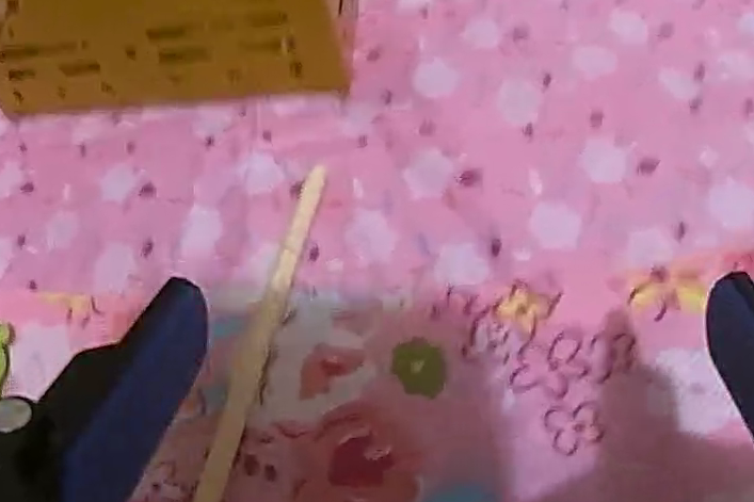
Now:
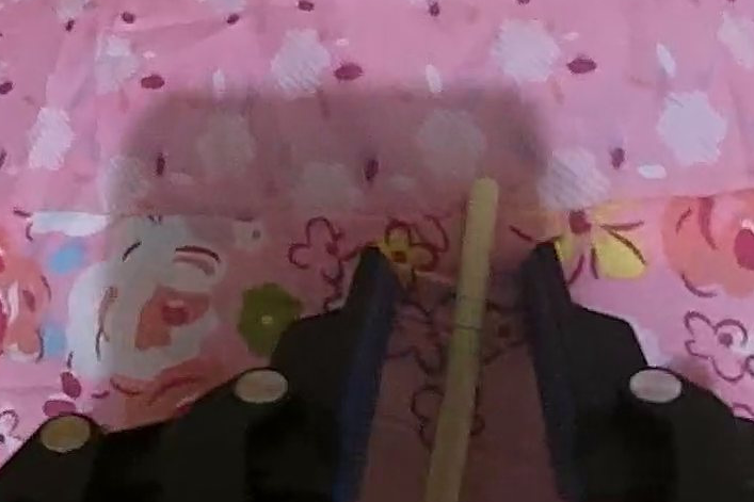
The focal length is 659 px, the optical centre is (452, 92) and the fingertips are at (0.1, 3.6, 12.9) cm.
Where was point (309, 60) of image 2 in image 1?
[436, 170]
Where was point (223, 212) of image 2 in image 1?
[372, 287]
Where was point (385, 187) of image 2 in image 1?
[508, 260]
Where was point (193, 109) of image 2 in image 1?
[338, 208]
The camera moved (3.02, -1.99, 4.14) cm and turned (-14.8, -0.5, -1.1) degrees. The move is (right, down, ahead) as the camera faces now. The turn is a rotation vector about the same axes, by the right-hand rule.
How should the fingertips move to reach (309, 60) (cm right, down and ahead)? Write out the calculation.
In image 1: (436, 170)
Lens distortion: small
With the camera's turn undone = (436, 170) rotated by (14.8, 0.5, 1.1) degrees = (442, -1)
Disparity in x = 442 - 309 = 133 px
Pixels from centre = 442 - 452 = -10 px
Depth = (focal length * move right - pixels from centre * move ahead) / disparity = (659 * 3.02 - (-10) * 4.14) / 133 = (1990.18 - (-41.4)) / 133 = 2031.58 / 133 = 15.3 cm
Right of the camera = (x - centre x) * depth / focal length = (309 - 452) * 15.3 / 659 = -3.3 cm
Down from the camera = (y - centre y) * depth / focal length = (60 - 92) * 15.3 / 659 = -0.7 cm
Offset = (right, down, depth) - fingertips = (-3.3, -0.7, 15.3) - (0.1, 3.6, 12.9) = (-3.4, -4.3, 2.4) cm
If I closed now, would that point be between the fingertips? no
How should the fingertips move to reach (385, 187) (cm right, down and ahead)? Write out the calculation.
In image 1: (508, 260)
Lens distortion: small
With the camera's turn undone = (508, 260) rotated by (14.8, 0.5, 1.1) degrees = (510, 87)
Disparity in x = 510 - 385 = 125 px
Pixels from centre = 510 - 452 = 58 px
Depth = (focal length * move right - pixels from centre * move ahead) / disparity = (659 * 3.02 - 58 * 4.14) / 125 = (1990.18 - 240.12) / 125 = 1750.06 / 125 = 14.0 cm
Right of the camera = (x - centre x) * depth / focal length = (385 - 452) * 14.0 / 659 = -1.4 cm
Down from the camera = (y - centre y) * depth / focal length = (187 - 92) * 14.0 / 659 = 2.0 cm
Offset = (right, down, depth) - fingertips = (-1.4, 2.0, 14.0) - (0.1, 3.6, 12.9) = (-1.5, -1.6, 1.1) cm
If I closed now, would that point be between the fingertips? maybe
